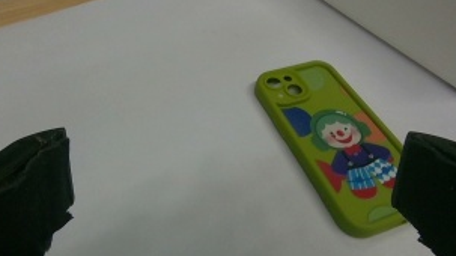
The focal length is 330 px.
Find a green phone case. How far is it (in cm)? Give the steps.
Location: (342, 142)
Opposite edges: (294, 66), (395, 225)
Apparent size = √((395 - 294)² + (225 - 66)²) = 188 px
Actual size ≈ 14.9 cm
Depth = focal length · actual size / apparent size = 330 · 14.9 / 188 = 26.2 cm
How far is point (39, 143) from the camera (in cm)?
7.5
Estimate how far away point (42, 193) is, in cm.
7.3
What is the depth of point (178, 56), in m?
0.315
